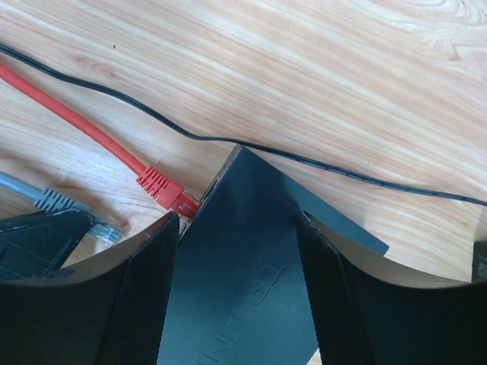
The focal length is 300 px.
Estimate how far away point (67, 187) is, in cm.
15.6
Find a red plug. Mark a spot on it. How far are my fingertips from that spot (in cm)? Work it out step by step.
Where the fingertips would meet: at (238, 221), depth ~ 14.9 cm
Red plug: at (170, 194), depth ~ 14.9 cm
Ahead = object depth - fingertip depth = 14.9 - 14.9 = 0.0 cm
Right of the fingertips ~ -3.4 cm
Down from the fingertips ~ -1.4 cm
Total distance = sqrt(ahead**2 + right**2 + down**2) = sqrt(0.0**2 + (-3.4)**2 + (-1.4)**2) = 3.7 cm
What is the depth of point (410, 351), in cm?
5.8
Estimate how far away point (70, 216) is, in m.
0.14
